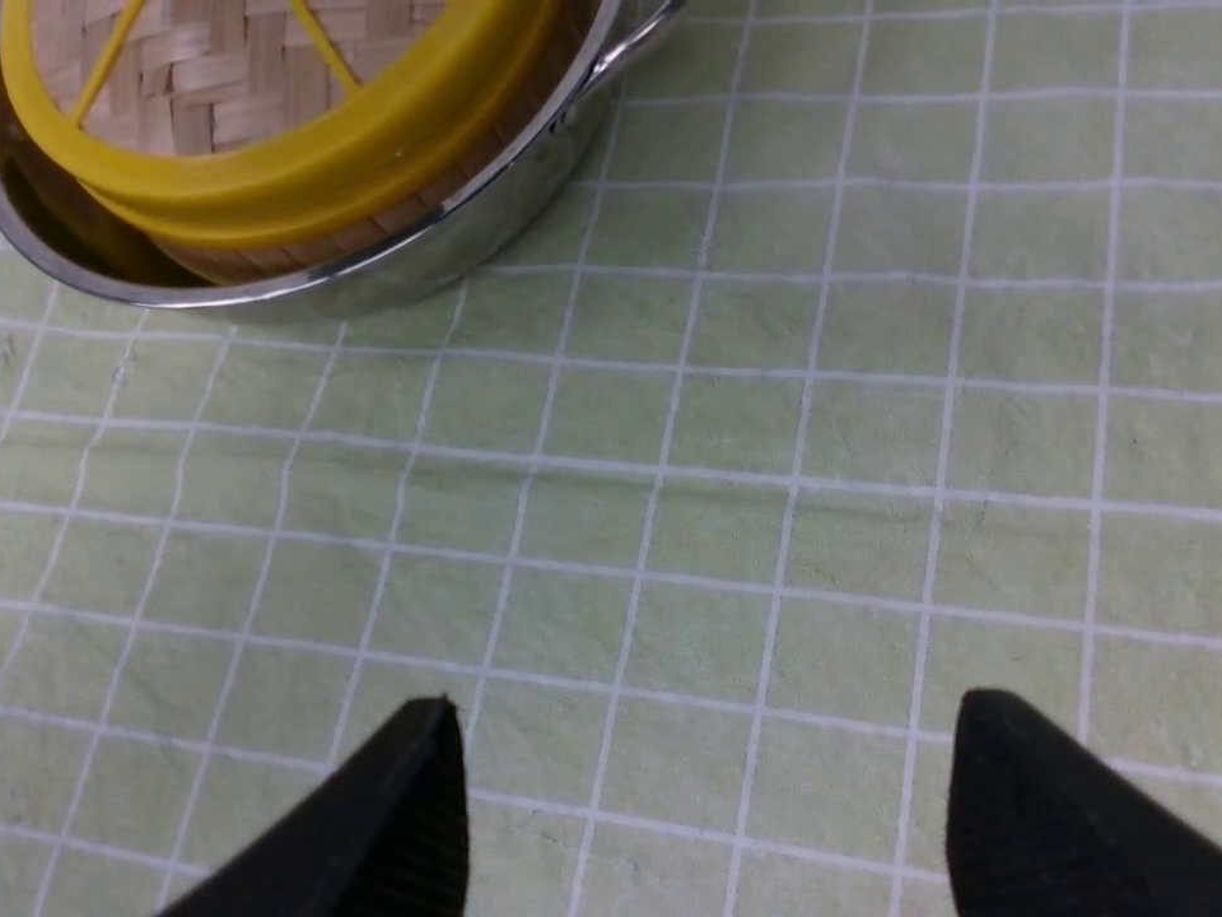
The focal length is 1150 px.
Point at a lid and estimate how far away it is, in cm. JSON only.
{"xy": [246, 119], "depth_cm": 38.4}
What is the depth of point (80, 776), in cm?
41.8
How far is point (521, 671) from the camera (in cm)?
39.1
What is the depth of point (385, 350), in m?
0.454
